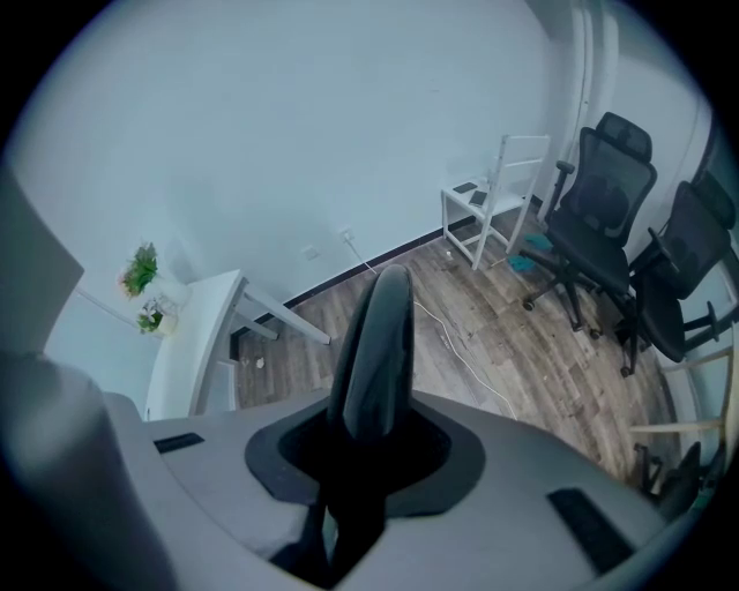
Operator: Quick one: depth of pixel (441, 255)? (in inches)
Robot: 48.3 inches
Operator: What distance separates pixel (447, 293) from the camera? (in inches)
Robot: 42.5 inches
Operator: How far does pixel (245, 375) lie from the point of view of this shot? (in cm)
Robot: 119.7 centimeters
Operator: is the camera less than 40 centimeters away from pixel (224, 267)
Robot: No
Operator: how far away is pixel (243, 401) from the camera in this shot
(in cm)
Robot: 109.4 centimeters
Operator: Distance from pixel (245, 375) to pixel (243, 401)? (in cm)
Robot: 20.9 centimeters
